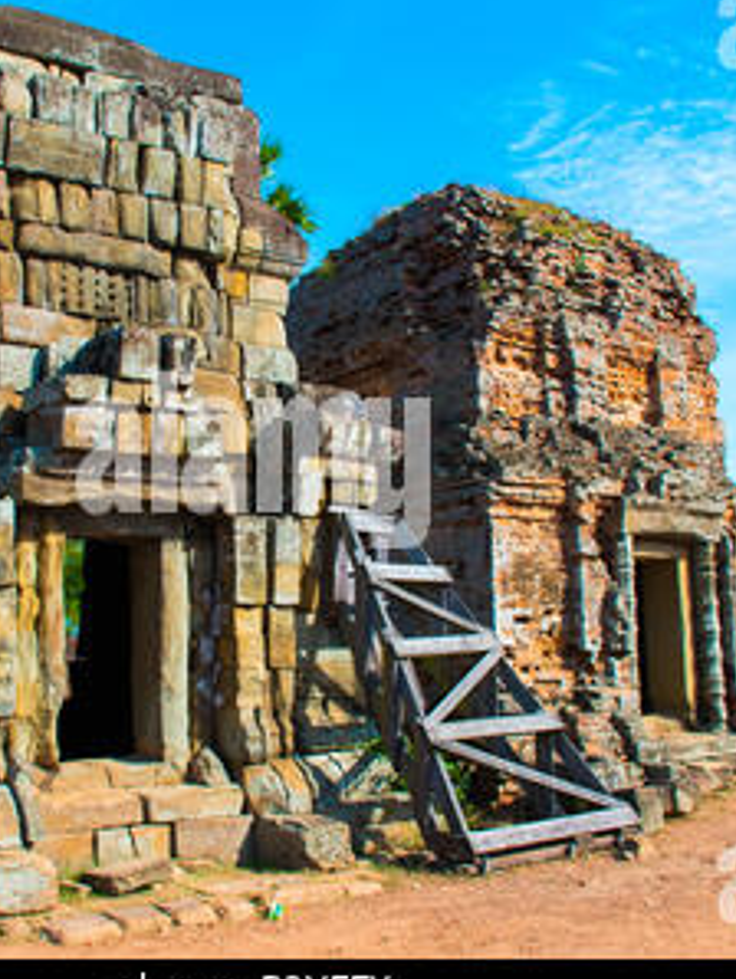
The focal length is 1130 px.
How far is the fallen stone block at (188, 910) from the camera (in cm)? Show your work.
Opposite edges: (164, 913), (214, 910)
True size: about 25.7 cm
Size in the image = sqrt((214 - 164)^2 + (913 - 910)^2) = 50 px
Depth = focal length * true size / size in the image = 1130 * 25.7 / 50 = 580.8 cm
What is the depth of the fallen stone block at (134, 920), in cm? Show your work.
Opposite edges: (113, 919), (171, 919)
True size: about 29.0 cm
Size in the image = 171 - 113 = 58 px
Depth = focal length * true size / size in the image = 1130 * 29.0 / 58 = 565.0 cm
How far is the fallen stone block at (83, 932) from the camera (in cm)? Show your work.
Opposite edges: (44, 932), (120, 926)
True size: about 37.2 cm
Size in the image = sqrt((120 - 44)^2 + (932 - 926)^2) = 76 px
Depth = focal length * true size / size in the image = 1130 * 37.2 / 76 = 553.1 cm
